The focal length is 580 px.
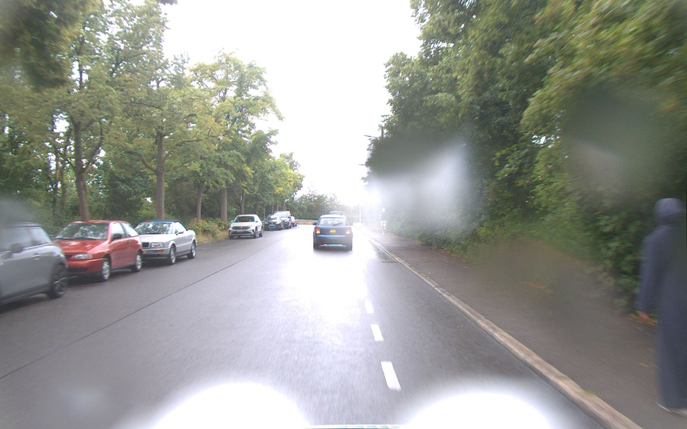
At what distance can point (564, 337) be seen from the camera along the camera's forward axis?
22.7ft

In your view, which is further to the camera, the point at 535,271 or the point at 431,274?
the point at 431,274

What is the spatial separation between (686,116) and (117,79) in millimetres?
16001

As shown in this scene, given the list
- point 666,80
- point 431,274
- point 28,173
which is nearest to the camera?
point 666,80

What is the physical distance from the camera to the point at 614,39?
18.8 feet

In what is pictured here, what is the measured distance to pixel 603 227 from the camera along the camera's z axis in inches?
330

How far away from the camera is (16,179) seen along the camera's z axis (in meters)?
22.3

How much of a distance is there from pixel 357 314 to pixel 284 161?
64.7 metres

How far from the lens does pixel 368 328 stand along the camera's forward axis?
25.8ft

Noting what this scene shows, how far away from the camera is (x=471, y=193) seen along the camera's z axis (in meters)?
16.6

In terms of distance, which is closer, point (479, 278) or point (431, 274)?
point (479, 278)

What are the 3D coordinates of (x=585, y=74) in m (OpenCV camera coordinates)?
(2.73, -1.51, 6.66)

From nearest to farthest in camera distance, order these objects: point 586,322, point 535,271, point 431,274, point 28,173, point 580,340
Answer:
point 580,340, point 586,322, point 535,271, point 431,274, point 28,173

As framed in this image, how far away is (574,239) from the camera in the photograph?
9.12 m

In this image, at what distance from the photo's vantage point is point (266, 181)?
58.3 metres

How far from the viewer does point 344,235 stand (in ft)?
79.2

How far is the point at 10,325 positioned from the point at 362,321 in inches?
197

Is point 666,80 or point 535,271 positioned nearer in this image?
point 666,80

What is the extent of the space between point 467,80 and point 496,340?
194 inches

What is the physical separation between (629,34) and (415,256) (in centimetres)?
1499

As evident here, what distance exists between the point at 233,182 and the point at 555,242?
3258cm

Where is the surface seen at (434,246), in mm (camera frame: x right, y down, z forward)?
(3695, 1446, 25034)

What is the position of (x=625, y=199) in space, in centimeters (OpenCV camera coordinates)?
(381, -15, 797)
